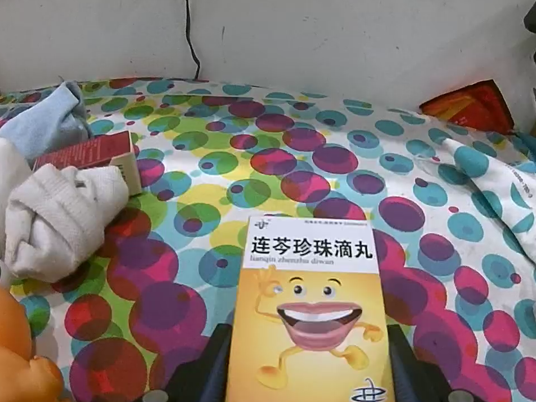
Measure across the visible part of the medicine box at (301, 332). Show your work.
Actual span ≈ 5.1 cm
Edge pixels: (233, 329), (386, 337)
Span in the image = √((386 - 233)² + (337 - 329)²) = 153 px
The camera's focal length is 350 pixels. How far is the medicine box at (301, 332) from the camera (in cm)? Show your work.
Distance from the camera = focal length · actual span / span in the image = 350 · 5.1 / 153 = 11.7 cm
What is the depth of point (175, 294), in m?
0.14
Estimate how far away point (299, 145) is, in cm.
23.0
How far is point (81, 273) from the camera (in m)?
0.14
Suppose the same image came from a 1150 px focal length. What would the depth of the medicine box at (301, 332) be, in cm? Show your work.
Distance from the camera = focal length · actual span / span in the image = 1150 · 5.1 / 153 = 38.3 cm
